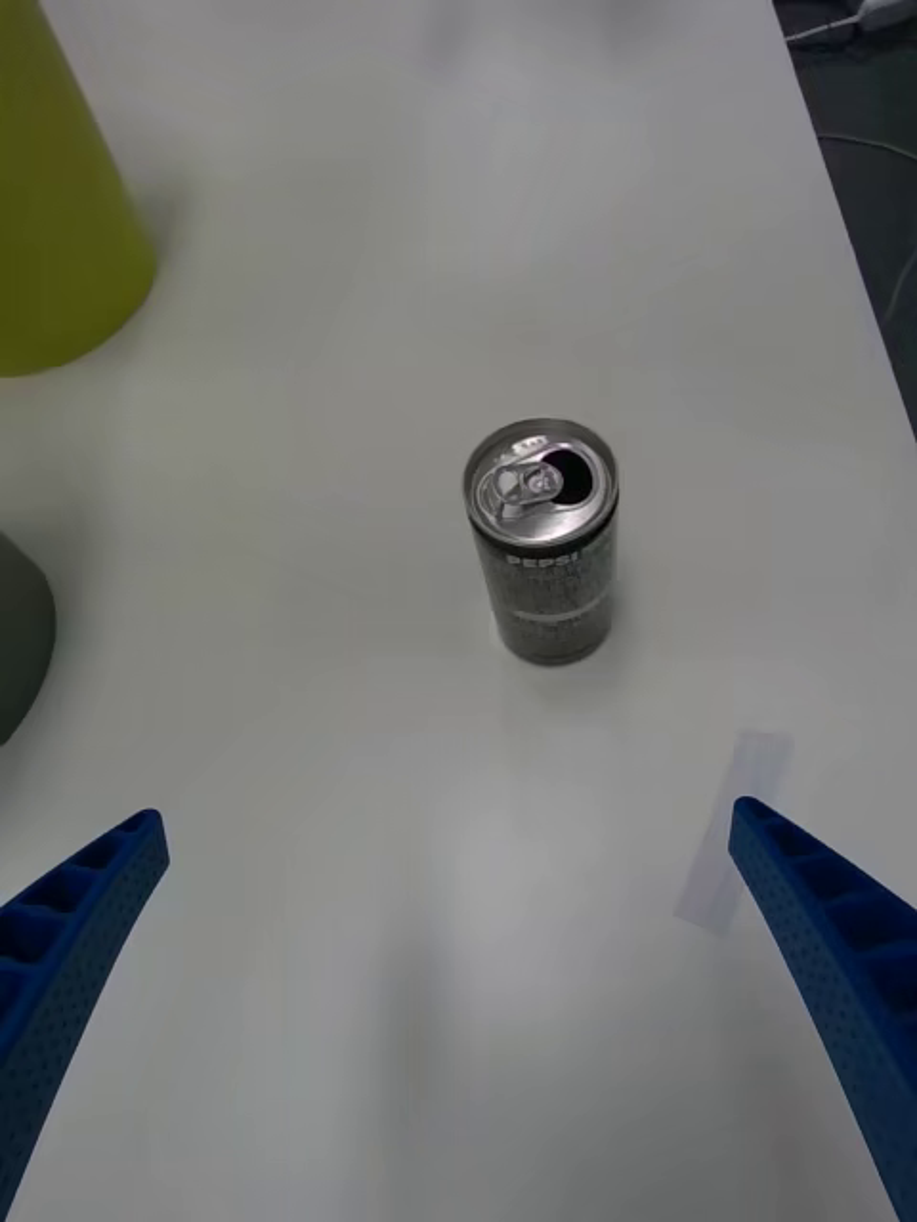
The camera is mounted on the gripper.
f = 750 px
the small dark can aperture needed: 49 mm.
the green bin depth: 417 mm.
